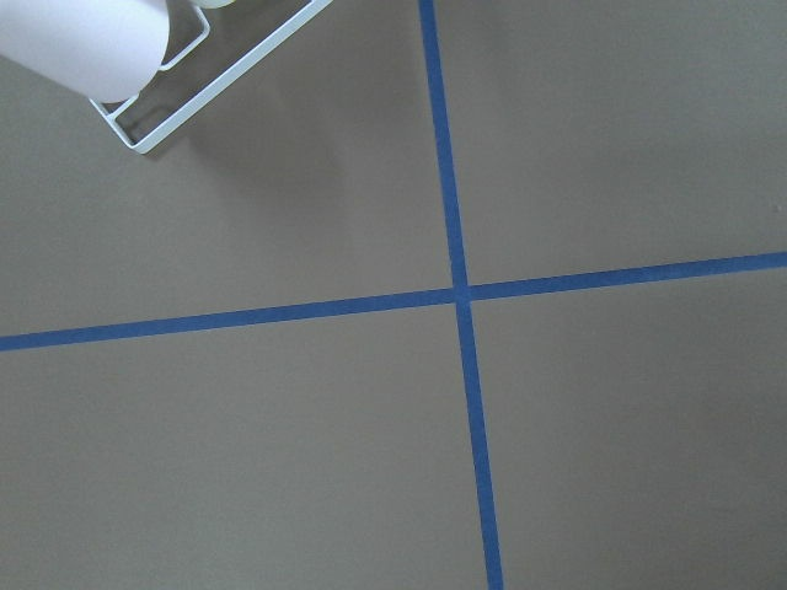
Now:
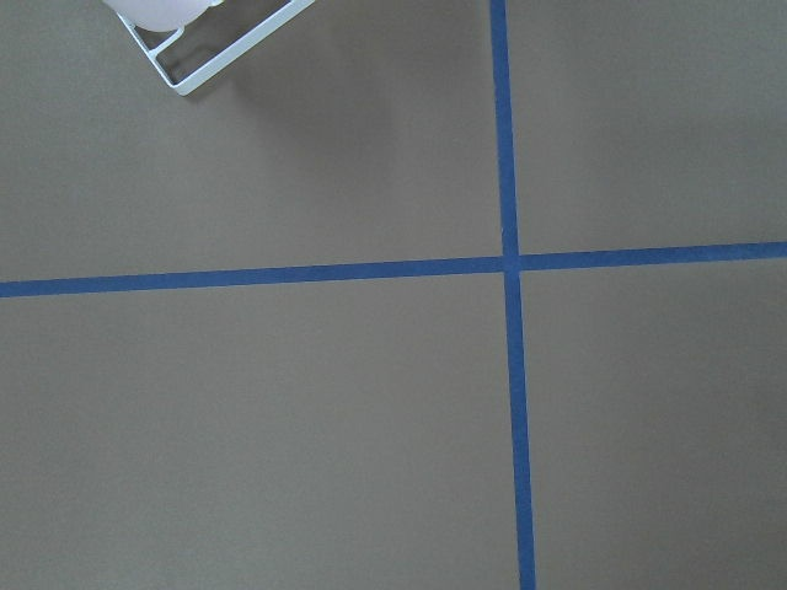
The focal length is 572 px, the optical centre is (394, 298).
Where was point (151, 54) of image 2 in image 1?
[110, 117]
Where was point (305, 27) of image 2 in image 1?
[254, 83]
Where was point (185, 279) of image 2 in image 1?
[153, 327]
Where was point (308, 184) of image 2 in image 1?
[265, 231]
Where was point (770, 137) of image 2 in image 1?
[697, 160]
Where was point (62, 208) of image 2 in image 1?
[34, 266]
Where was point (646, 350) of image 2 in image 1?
[594, 370]
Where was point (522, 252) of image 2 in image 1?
[470, 283]
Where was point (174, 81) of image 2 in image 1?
[133, 141]
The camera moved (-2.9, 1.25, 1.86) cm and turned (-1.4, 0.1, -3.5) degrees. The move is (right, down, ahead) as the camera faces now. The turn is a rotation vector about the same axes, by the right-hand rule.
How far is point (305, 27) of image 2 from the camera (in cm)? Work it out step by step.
Match in image 1: (254, 83)
Lens distortion: small
With the camera's turn undone = (254, 83) rotated by (1.4, -0.1, 3.5) degrees = (266, 59)
Parallax in x = 266 − 305 = -39 px
Pixels from centre = 266 − 394 = -128 px
Depth = (focal length × move right − pixels from centre × move ahead) / parallax = (572 × (-2.9) − (-128) × 1.86) / (-39) = (-1658.8 − (-238.08)) / (-39) = -1420.72 / (-39) = 36.4 cm
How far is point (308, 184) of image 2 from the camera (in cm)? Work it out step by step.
Match in image 1: (265, 231)
Lens distortion: small
With the camera's turn undone = (265, 231) rotated by (1.4, -0.1, 3.5) degrees = (268, 209)
Parallax in x = 268 − 308 = -40 px
Pixels from centre = 268 − 394 = -126 px
Depth = (focal length × move right − pixels from centre × move ahead) / parallax = (572 × (-2.9) − (-126) × 1.86) / (-40) = (-1658.8 − (-234.36)) / (-40) = -1424.44 / (-40) = 35.6 cm
